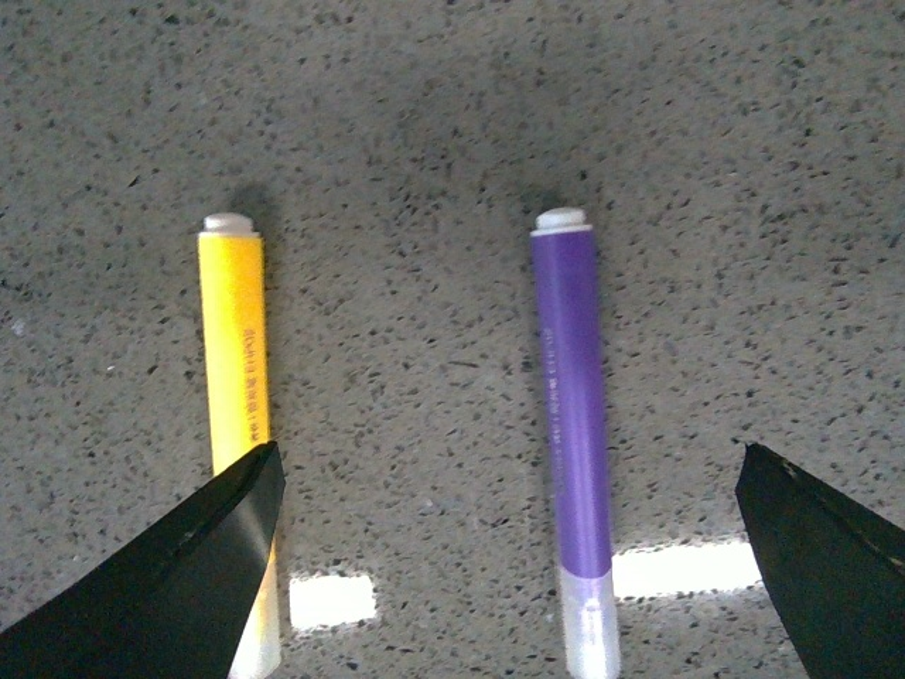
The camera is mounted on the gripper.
The purple pen at x=571, y=423 lies roughly 4.8 cm from the fingertips.
